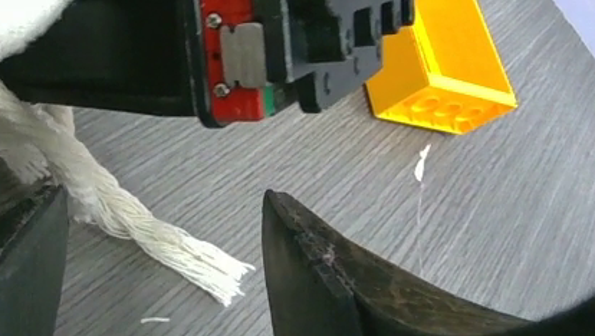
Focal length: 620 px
[request] How far away does the point at <391, 313> sit from the point where this was shot, in m?
[reply] 0.08
[request] distance between the yellow block at <441, 55> and the point at <444, 164>, in m?
[reply] 0.06
[request] Tell me how far into the scene the point at <157, 300> sits, measured from the camera. (Unit: m)
[reply] 0.18
[request] Tell me the distance between the point at <326, 236> and the point at <157, 300>. (Unit: m)
[reply] 0.09
[request] The point at <444, 164> and the point at <326, 236>: which of them is farther from the lens?
[reply] point at <444, 164>
[request] How far back from the lens is the point at <161, 300>, in m?
[reply] 0.18
[request] What distance separates the yellow block at <441, 55> from the camera, in m?
[reply] 0.34
[request] Estimate the distance between the camera and the point at <589, 269>. (Unit: m)
[reply] 0.38
